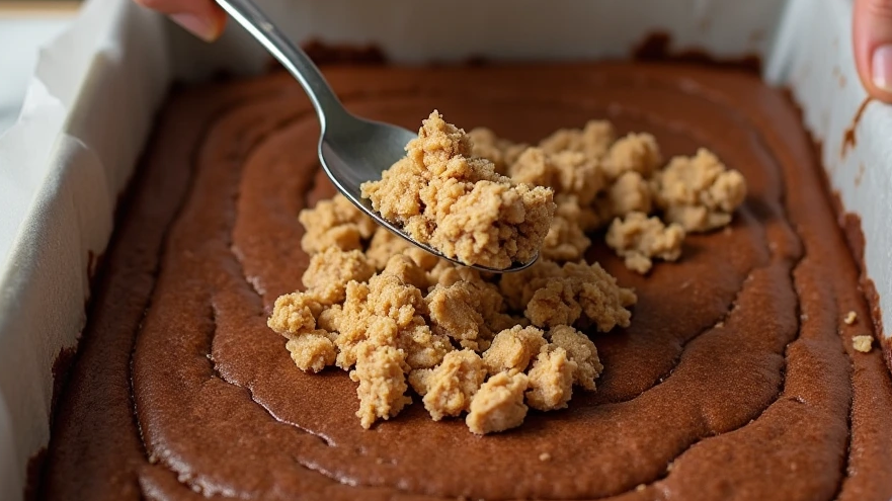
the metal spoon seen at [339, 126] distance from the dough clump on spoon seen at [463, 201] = 72 mm
